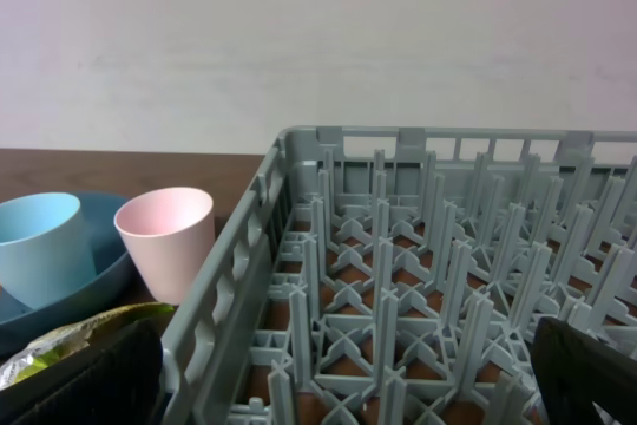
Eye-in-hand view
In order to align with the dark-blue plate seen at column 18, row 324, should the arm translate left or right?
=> Confirmed: left.
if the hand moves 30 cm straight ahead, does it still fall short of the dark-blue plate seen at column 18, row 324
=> no
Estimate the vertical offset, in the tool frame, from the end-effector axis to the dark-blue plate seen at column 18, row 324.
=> You'd move 10.7 cm down.
